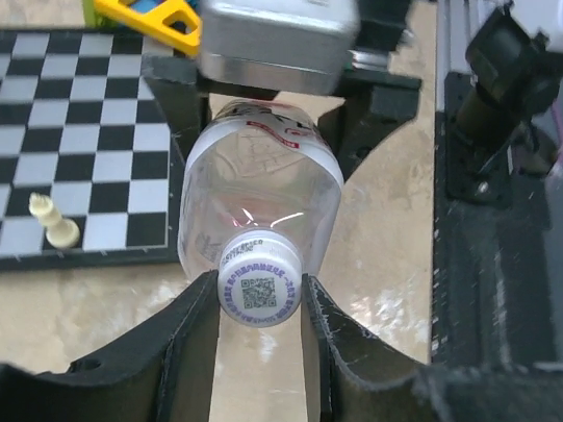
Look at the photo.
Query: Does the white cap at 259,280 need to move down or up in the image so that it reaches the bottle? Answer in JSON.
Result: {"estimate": "up"}
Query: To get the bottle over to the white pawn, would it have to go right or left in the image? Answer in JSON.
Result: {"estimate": "left"}
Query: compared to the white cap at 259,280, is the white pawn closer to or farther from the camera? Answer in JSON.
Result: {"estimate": "farther"}
